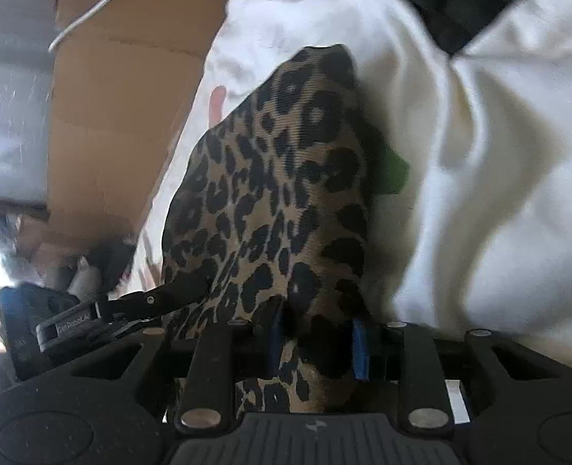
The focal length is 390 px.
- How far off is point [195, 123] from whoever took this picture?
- Close to 436 mm.
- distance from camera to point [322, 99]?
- Looks like 131 mm.
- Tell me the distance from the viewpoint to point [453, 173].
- 101 mm, roughly.
